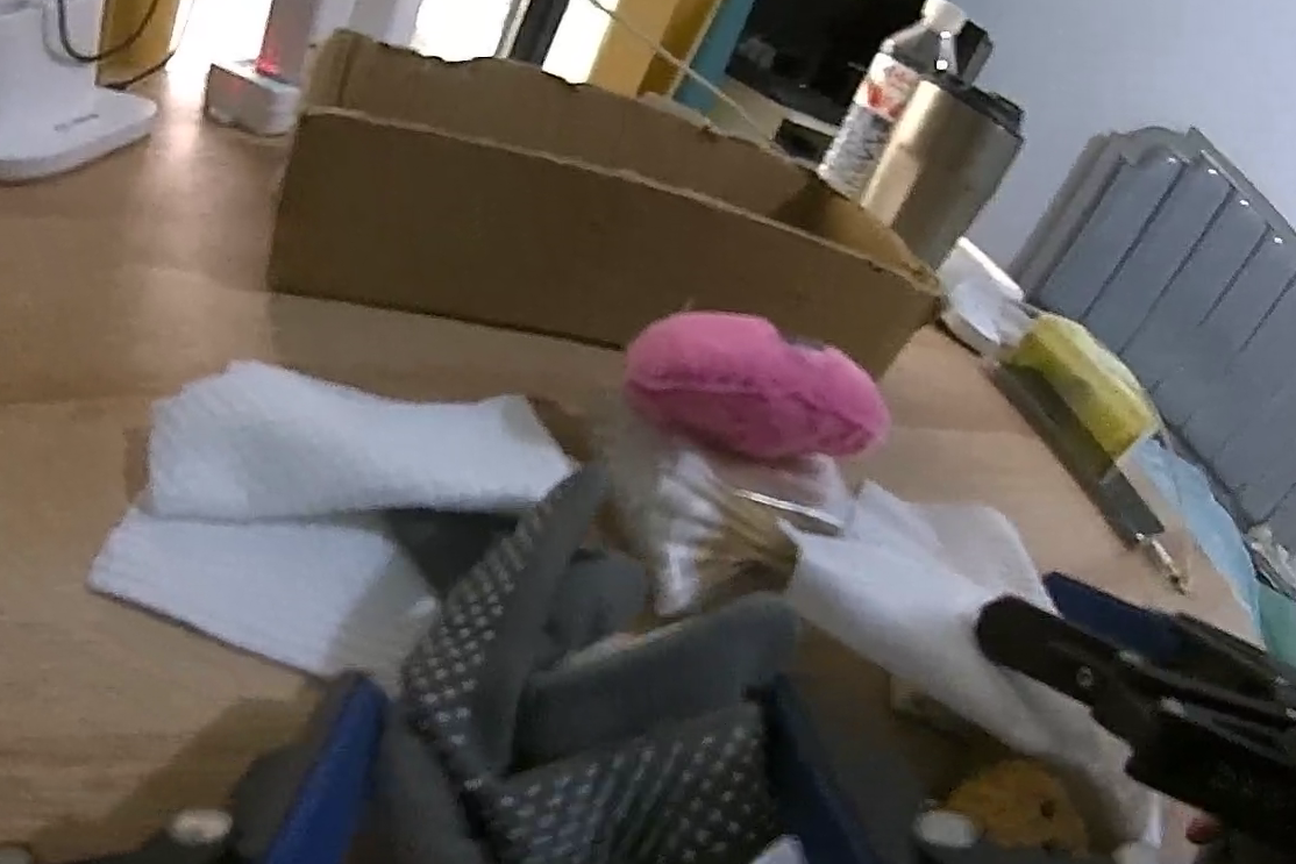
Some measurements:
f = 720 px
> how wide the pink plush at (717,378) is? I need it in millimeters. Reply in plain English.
The physical width of the pink plush at (717,378) comes out to 33 millimeters.
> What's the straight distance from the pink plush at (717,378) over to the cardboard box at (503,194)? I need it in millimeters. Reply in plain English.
From the pink plush at (717,378) to the cardboard box at (503,194) it is 92 millimeters.
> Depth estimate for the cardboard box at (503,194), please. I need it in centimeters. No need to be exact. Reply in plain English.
The camera is separated from the cardboard box at (503,194) by 20 centimeters.
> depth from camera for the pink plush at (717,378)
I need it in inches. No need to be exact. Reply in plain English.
In camera coordinates, the pink plush at (717,378) has a depth of 6 inches.
